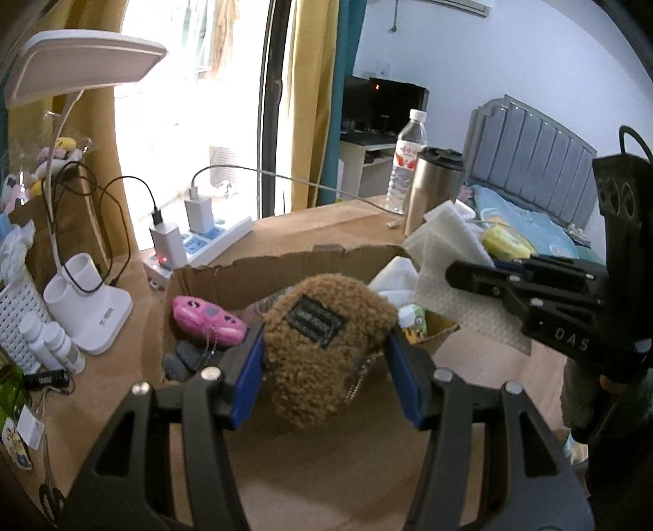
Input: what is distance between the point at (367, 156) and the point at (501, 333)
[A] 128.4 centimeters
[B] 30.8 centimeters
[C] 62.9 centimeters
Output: A
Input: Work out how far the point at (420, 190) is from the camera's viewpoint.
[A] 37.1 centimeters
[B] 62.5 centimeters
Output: A
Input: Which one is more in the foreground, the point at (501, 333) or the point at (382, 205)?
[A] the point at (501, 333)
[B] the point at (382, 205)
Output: A
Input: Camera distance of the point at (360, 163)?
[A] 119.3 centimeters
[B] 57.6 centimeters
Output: A
